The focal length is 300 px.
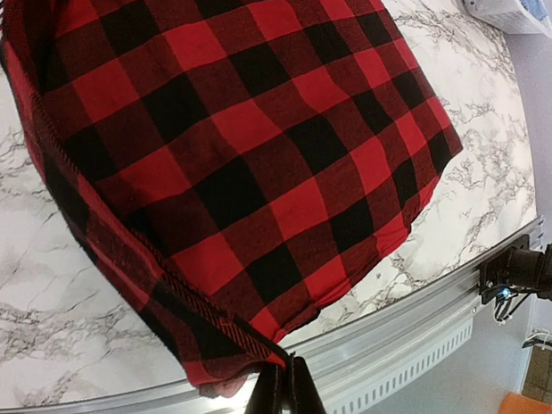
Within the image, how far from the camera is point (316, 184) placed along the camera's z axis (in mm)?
226

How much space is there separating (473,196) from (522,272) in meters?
0.156

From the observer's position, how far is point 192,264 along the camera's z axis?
20.1 cm

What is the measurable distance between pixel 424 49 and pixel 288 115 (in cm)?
23.6

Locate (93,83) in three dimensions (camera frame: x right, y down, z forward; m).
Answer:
(-0.131, -0.089, 0.177)

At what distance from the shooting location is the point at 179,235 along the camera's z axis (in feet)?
0.649

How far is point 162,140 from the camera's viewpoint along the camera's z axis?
198mm

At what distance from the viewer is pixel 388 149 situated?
0.260 m

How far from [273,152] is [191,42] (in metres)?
0.111

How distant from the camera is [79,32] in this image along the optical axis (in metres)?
0.168

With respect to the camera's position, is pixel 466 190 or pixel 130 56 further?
pixel 466 190

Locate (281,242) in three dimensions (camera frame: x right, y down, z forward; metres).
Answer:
(0.004, 0.027, 0.229)

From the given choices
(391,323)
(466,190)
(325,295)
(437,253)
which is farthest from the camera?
(466,190)

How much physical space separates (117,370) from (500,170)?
551 mm

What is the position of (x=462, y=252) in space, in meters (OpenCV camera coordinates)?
(0.243, 0.059, 0.338)

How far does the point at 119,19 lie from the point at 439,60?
0.369 meters

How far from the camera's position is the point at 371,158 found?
248 millimetres

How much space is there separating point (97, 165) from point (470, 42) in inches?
20.70

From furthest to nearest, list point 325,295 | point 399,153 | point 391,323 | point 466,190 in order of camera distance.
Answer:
point 466,190 → point 391,323 → point 399,153 → point 325,295

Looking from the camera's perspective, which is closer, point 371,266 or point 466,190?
point 371,266

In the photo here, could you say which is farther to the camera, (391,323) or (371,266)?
(391,323)

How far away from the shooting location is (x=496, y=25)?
14.94 inches

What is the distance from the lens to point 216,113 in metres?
0.212
